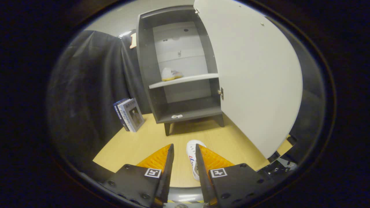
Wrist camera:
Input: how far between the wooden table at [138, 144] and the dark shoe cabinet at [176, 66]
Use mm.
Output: 662
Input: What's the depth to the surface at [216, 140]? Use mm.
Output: 439
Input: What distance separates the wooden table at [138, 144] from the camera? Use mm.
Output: 484
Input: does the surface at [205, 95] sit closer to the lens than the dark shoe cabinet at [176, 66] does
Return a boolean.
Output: False
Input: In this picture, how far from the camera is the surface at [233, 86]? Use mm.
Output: 314
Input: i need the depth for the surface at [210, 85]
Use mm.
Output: 674
